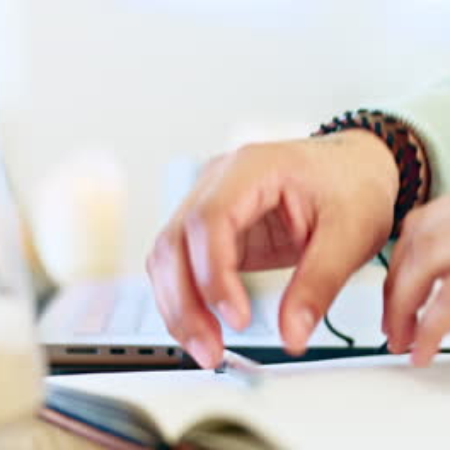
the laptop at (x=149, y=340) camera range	55.3 centimetres
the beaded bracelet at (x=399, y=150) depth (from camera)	58.6 centimetres
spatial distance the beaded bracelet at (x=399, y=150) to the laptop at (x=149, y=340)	16.0 centimetres
